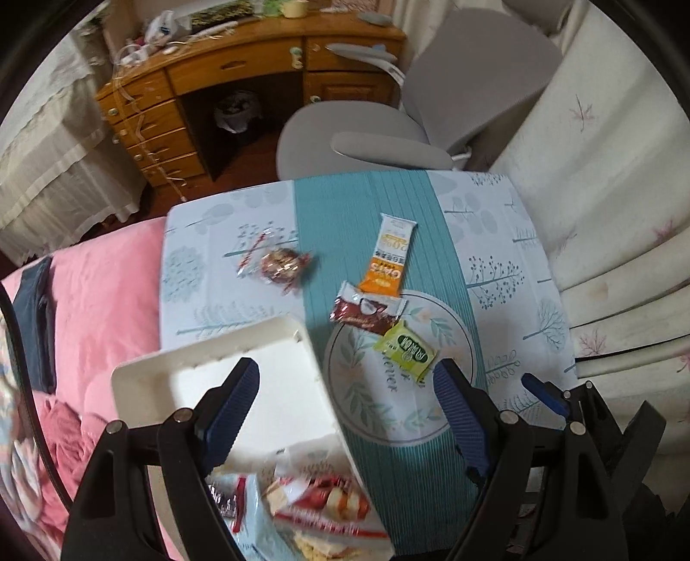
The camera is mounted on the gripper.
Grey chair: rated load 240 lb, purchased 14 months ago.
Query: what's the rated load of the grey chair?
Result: The grey chair is rated for 240 lb.
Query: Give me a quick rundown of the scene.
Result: A table with a patterned cloth holds a few wrapped snacks, next to a white bin with more packaged food in it. Black gripper parts show along the bottom edge. Behind the table are a grey office chair and a desk, with pink bedding on the left and pale curtains on the right.
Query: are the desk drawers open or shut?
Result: shut
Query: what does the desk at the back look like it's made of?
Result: It looks like it's made of wood.
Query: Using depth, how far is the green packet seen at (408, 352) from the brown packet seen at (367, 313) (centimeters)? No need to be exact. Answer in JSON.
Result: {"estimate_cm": 7}
